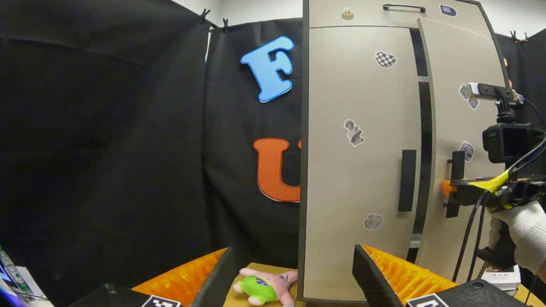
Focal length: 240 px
Of the small dark bar handle located at <403, 7> and point <148, 274>, the one in front from the camera's view is the small dark bar handle located at <403, 7>.
The z-distance from the camera to the shoe cabinet located at <378, 153> is 0.481 meters.
Looking through the camera, point <378, 123> is about 0.476 meters away.
In camera coordinates, point <238, 137> has a depth of 1.065 meters.
